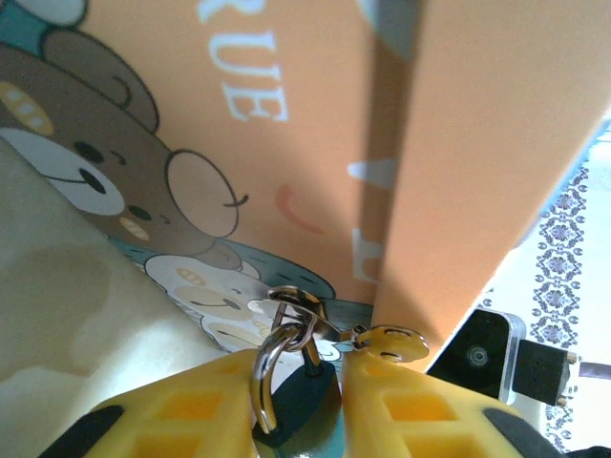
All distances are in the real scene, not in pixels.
**Question:** how far is it the spot at x=107, y=176 to the spot at x=318, y=438
Reply in plain English.
**Answer:** approx 65 millimeters

**Question:** how far is it the spot at x=178, y=290 to the spot at x=455, y=340
Reply in plain English.
**Answer:** approx 128 millimeters

**Question:** how far is it the spot at x=599, y=270 to the spot at x=152, y=226
Reply in plain English.
**Answer:** approx 781 millimeters

**Question:** From this vantage point, how far off is the spot at x=599, y=270? Reply in plain English.
**Answer:** The camera is 633 millimeters from the spot at x=599, y=270.

